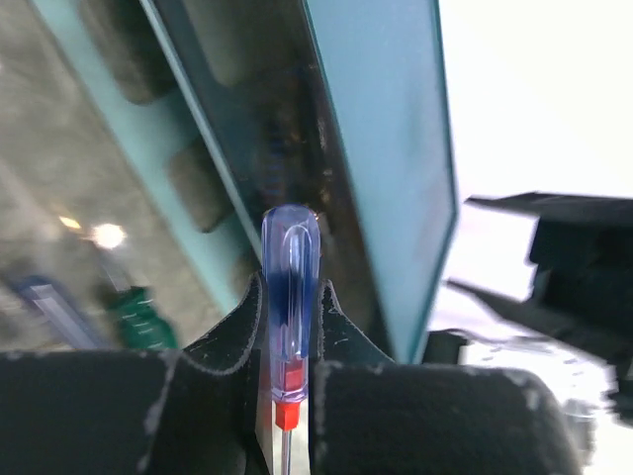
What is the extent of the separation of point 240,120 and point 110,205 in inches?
4.54

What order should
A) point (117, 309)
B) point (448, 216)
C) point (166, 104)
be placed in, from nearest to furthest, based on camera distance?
point (117, 309) → point (166, 104) → point (448, 216)

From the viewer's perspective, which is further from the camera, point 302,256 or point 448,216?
point 448,216

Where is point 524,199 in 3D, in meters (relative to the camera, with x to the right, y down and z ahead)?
(0.155, -0.030, 0.284)

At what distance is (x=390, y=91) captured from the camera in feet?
0.78

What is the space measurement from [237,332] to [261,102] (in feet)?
0.43

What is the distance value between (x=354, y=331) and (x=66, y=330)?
21.4 centimetres

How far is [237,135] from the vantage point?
0.678 ft

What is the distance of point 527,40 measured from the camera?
0.61 m

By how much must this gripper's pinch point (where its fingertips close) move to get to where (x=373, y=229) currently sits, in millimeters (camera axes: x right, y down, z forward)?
(39, -24, 74)

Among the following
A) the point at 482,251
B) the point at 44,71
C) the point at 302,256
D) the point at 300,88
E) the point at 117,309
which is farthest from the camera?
the point at 482,251

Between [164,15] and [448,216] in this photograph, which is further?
[448,216]

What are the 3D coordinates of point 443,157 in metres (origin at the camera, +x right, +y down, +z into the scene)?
(0.126, -0.081, 0.379)

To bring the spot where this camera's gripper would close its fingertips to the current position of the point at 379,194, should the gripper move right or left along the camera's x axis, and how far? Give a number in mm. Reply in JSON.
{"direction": "right", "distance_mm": 44}

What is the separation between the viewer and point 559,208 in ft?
0.88

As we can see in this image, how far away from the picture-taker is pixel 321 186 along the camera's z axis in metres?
0.20

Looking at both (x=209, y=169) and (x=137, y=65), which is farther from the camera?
(x=209, y=169)

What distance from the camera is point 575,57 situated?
0.60 meters

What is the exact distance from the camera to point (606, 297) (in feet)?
0.86

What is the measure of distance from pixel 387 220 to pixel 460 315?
0.84 metres

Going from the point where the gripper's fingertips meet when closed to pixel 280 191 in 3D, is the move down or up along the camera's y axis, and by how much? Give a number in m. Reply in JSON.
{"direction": "up", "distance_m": 0.045}

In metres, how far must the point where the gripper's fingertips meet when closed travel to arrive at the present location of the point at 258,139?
0.09

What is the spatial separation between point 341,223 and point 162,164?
0.490ft

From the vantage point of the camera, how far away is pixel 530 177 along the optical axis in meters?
0.73

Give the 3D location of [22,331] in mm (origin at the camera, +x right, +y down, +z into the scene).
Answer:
(-161, 50, 210)

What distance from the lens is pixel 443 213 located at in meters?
0.39

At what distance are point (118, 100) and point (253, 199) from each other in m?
0.11
